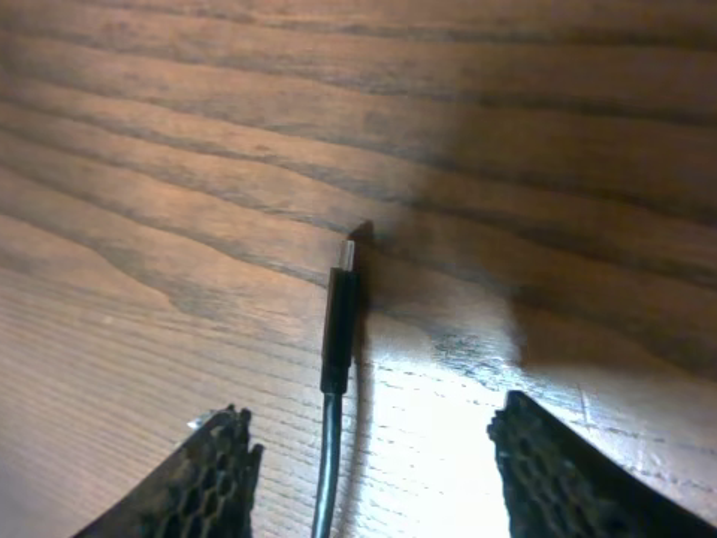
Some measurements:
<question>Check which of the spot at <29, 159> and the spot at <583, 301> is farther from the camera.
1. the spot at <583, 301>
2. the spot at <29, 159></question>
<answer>2</answer>
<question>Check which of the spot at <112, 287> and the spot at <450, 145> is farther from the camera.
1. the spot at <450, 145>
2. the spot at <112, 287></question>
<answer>2</answer>
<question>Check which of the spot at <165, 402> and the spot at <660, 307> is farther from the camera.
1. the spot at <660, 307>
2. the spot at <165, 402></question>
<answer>2</answer>
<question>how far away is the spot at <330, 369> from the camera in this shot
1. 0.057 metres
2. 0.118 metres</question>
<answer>2</answer>
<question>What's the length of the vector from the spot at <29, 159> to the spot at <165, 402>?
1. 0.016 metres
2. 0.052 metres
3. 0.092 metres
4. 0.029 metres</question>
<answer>3</answer>
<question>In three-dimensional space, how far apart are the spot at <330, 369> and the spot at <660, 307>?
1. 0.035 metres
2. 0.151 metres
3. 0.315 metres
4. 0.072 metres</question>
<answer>4</answer>
